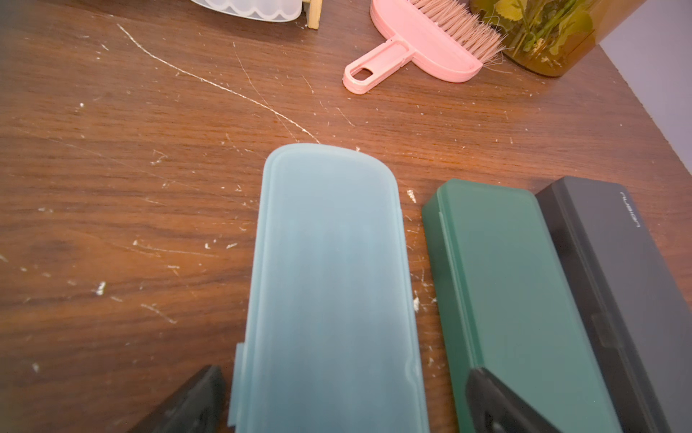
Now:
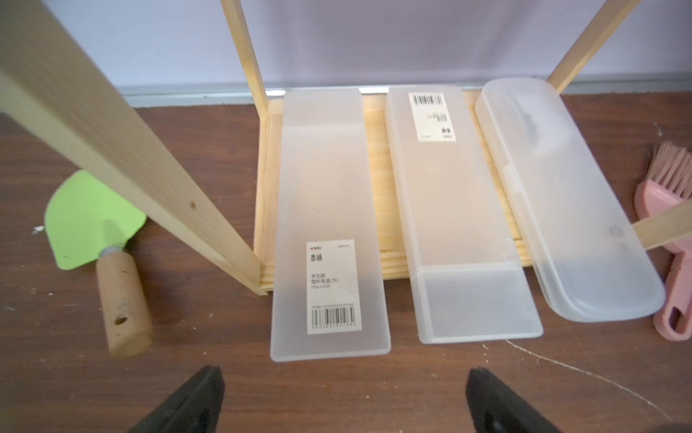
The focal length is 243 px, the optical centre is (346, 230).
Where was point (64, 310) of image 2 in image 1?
out of view
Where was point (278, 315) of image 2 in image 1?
out of view
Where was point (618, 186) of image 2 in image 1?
out of view
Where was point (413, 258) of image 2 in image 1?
out of view
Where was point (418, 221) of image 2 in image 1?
out of view
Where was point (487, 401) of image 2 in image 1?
on the gripper
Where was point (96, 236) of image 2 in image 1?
out of view
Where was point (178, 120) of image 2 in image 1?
out of view
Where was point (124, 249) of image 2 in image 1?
out of view
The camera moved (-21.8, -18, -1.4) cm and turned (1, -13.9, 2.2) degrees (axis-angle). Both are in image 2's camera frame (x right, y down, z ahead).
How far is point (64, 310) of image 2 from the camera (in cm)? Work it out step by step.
Same point in image 1: out of view, so can't triangulate
Estimated depth ≈ 19.2 cm
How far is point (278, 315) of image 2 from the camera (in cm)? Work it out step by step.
Same point in image 1: out of view, so can't triangulate
Estimated depth ≈ 14.9 cm
